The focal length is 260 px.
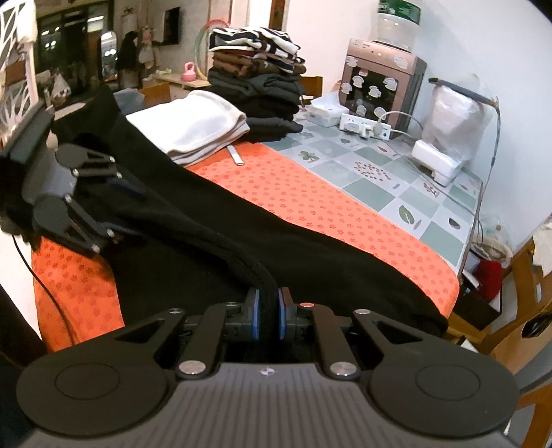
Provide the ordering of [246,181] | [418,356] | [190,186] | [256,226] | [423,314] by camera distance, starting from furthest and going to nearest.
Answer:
1. [246,181]
2. [190,186]
3. [256,226]
4. [423,314]
5. [418,356]

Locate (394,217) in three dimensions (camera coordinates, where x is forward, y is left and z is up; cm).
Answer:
(49.0, -26.0, 2.9)

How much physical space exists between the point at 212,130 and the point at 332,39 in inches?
37.99

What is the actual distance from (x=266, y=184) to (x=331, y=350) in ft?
1.547

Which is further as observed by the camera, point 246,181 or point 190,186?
point 246,181

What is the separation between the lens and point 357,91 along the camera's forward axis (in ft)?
2.829

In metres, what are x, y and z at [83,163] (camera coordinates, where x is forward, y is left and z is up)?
(0.249, 0.227, 0.083)

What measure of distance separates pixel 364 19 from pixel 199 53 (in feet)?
9.452

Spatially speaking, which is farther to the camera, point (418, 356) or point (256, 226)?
point (256, 226)

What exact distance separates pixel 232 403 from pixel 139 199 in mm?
321

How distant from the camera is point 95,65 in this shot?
3247 mm

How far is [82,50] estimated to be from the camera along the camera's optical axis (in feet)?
9.350

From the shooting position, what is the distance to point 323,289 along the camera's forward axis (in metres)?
0.286

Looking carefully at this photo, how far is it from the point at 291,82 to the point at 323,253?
535 millimetres

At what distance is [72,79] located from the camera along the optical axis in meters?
3.033

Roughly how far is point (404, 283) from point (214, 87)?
26.68 inches

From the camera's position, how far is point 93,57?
10.209 ft

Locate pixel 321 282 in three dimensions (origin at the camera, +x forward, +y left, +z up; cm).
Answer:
(29.9, -6.2, -6.0)

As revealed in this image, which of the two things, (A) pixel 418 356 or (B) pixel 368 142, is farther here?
(B) pixel 368 142

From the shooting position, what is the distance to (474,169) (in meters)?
0.803

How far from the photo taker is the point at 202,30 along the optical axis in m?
2.599

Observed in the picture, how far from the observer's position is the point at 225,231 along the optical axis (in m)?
0.384

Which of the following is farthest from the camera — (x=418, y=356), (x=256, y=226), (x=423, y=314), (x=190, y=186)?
(x=190, y=186)
